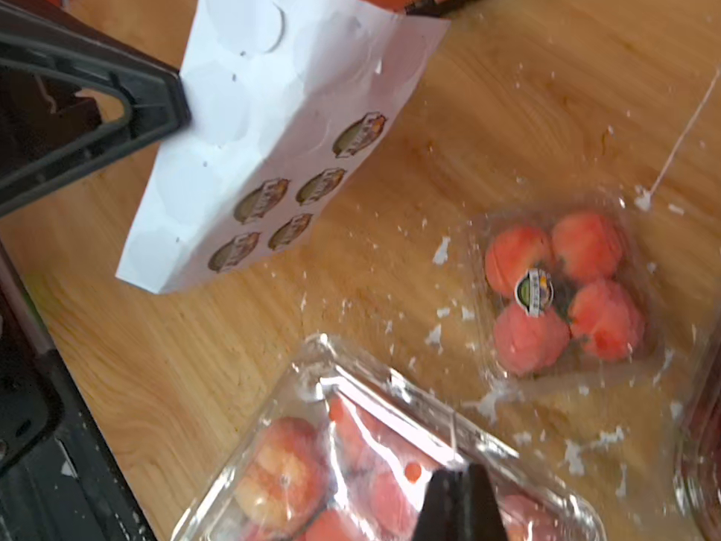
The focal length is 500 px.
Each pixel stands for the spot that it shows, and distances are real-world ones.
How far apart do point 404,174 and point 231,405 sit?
184 millimetres

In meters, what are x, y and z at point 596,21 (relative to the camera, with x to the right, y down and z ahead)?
(0.193, -0.190, 0.364)

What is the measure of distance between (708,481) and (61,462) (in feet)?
1.247

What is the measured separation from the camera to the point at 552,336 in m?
0.264

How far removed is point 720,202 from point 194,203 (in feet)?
1.025

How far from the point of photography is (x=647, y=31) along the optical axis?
13.63 inches

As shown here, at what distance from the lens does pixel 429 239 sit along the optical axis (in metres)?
0.348

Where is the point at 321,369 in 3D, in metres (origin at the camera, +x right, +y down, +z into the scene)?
(-0.017, 0.045, 0.266)

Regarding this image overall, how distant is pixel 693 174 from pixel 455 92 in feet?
0.611

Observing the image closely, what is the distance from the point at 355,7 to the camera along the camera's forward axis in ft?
0.410

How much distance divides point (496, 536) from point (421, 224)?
0.936 feet

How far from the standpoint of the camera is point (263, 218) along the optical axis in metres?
0.183

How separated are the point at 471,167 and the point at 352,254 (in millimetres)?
104

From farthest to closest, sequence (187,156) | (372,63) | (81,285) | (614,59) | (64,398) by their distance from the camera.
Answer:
(81,285) > (64,398) > (614,59) > (187,156) > (372,63)

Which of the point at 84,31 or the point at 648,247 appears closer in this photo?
the point at 84,31

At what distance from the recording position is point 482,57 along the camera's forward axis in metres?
0.386

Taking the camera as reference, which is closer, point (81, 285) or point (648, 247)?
point (648, 247)

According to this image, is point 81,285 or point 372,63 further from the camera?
point 81,285

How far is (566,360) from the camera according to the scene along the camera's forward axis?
269 mm

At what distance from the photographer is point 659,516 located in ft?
0.828

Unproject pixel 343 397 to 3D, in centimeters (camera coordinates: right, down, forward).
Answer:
(-0.6, 5.7, 26.1)

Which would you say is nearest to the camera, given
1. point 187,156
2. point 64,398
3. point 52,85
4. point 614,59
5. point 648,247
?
point 187,156

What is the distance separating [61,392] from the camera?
397 millimetres
